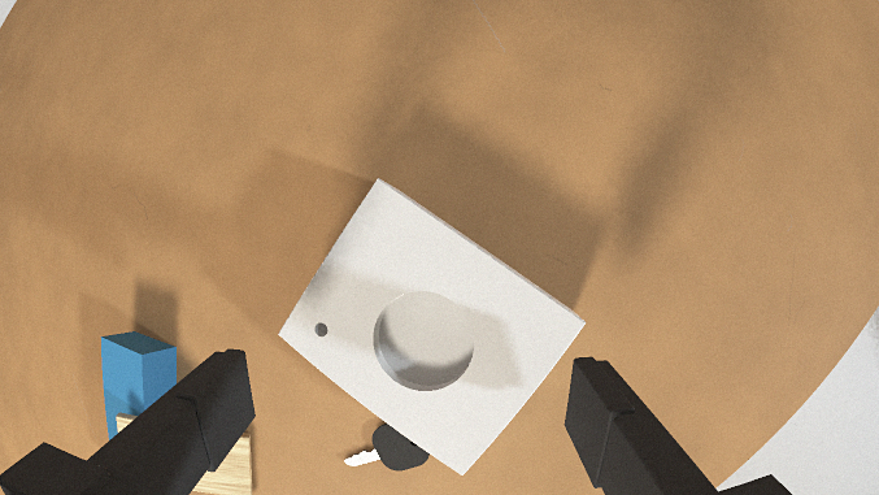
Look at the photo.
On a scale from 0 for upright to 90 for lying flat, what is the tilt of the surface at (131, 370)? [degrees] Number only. 90
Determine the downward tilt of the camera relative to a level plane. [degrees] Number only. 80
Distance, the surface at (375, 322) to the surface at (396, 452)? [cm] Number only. 7
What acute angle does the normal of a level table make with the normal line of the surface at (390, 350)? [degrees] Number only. 1
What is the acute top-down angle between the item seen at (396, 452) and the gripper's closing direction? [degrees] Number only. 25
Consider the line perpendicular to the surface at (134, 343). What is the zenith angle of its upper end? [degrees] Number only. 89
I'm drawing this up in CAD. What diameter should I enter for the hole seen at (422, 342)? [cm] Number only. 4
